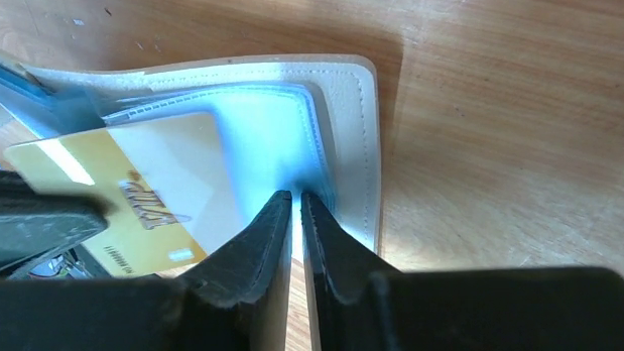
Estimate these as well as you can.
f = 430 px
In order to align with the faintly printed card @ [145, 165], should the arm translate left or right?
Left.
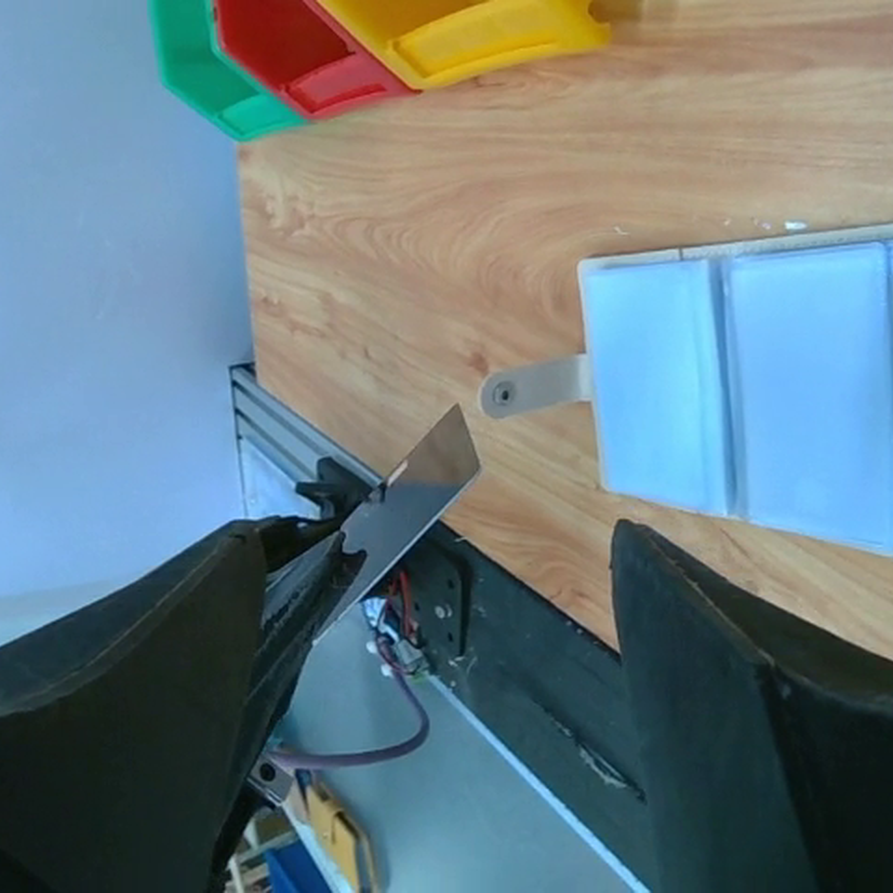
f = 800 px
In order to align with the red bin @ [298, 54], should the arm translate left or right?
Left.
